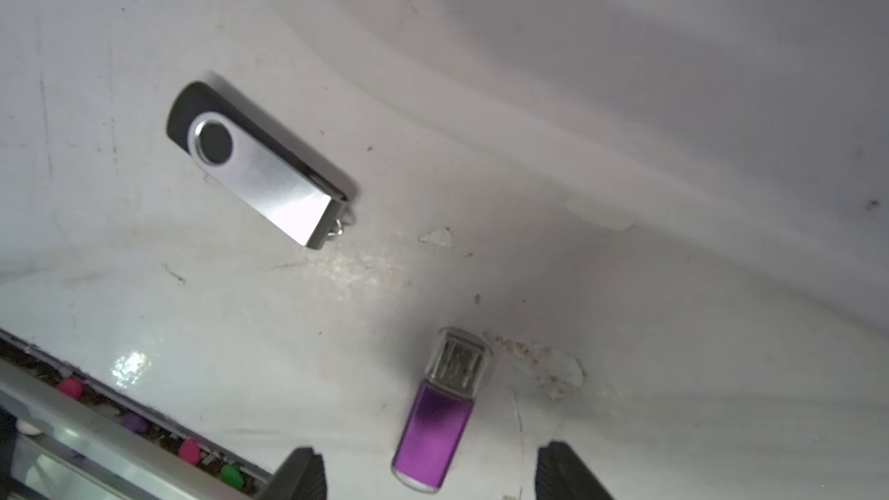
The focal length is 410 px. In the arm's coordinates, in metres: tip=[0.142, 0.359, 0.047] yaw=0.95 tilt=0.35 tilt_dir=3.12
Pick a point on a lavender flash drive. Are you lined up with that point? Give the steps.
Lavender flash drive: pixel (447, 390)
Where the gripper would land: (447, 402)
Gap right in the picture ≈ 0.000 m
Gap up in the picture ≈ 0.004 m
Picture right, in the arm's axes = (cos(yaw), sin(yaw)) = (cos(0.95), sin(0.95)) = (0.582, 0.813)
Picture up, in the arm's axes = (-sin(yaw), cos(yaw)) = (-0.813, 0.582)
Move = gap right * picture right + gap up * picture up = 0.000 * (0.582, 0.813) + 0.004 * (-0.813, 0.582) = (-0.003, 0.002) m
Target = tip + move = (0.142, 0.359) + (-0.003, 0.002) = (0.139, 0.361) m
Length of the move = sqrt((-0.003)^2 + 0.002^2) = 0.004 m
Lined up (within 0.02 m)? 0.004 < 0.02, so yes
